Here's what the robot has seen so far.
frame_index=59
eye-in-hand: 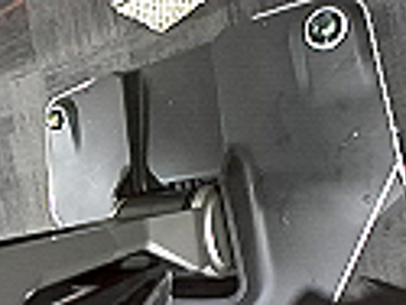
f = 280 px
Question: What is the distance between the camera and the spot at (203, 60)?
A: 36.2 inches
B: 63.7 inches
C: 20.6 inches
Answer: C

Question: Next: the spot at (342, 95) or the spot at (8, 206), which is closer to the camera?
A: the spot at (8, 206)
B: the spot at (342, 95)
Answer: B

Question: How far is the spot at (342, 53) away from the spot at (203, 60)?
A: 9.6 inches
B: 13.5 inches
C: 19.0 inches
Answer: A

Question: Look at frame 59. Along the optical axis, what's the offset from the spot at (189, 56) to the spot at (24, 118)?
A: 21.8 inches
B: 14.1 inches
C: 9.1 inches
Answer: A

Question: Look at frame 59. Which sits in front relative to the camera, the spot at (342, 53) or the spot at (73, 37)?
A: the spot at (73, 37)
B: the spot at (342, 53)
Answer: B

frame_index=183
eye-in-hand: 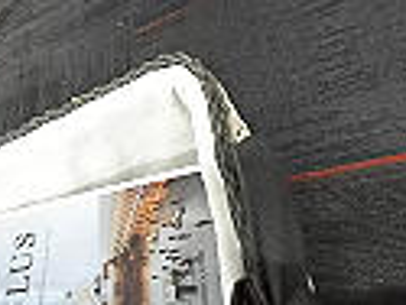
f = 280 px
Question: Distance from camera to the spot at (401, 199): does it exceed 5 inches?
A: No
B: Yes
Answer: B

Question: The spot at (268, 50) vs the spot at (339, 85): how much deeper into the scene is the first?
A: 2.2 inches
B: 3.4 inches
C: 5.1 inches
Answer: A

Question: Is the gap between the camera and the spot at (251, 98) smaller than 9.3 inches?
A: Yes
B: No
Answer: B

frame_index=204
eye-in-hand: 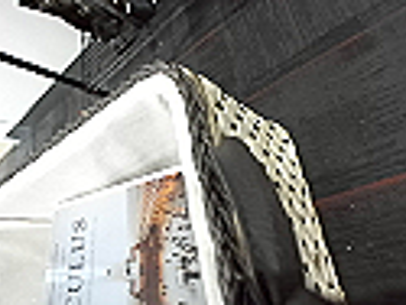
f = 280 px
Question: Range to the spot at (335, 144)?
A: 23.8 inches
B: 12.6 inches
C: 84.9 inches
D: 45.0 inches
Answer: A

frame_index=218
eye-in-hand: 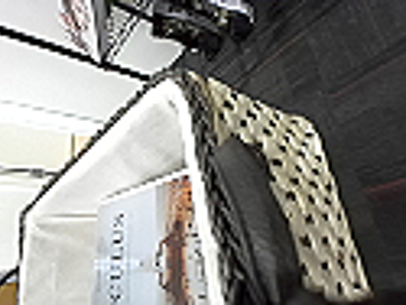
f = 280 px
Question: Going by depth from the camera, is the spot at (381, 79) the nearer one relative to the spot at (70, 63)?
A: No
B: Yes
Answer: B

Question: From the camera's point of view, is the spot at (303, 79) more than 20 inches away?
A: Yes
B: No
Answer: A

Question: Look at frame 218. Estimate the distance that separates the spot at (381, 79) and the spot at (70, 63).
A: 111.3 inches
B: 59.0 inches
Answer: B

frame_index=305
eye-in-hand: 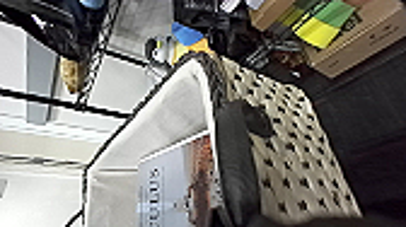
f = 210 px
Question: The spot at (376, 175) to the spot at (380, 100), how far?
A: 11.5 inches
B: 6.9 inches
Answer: A

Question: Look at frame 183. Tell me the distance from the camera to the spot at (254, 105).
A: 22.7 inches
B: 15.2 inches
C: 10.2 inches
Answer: B

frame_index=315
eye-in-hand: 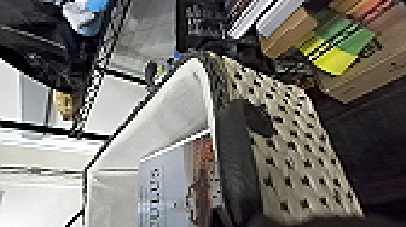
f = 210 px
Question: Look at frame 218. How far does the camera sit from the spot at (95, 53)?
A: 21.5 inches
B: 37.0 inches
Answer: B

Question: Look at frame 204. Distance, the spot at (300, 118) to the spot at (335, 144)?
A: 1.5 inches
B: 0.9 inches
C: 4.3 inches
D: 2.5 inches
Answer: C

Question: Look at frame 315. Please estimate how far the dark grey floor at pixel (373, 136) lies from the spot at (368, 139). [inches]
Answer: 0.7 inches

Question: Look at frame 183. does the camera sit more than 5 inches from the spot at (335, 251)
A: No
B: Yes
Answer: B

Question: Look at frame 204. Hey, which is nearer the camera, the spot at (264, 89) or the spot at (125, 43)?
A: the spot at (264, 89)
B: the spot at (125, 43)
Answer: A

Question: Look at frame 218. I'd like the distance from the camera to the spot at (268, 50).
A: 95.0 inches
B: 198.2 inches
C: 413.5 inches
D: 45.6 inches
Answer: D

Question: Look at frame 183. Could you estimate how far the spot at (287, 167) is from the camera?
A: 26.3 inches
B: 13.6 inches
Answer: B

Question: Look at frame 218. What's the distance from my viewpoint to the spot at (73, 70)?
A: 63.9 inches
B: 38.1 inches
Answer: A

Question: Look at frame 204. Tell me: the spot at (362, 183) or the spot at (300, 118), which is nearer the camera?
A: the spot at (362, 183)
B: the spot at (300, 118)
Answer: A

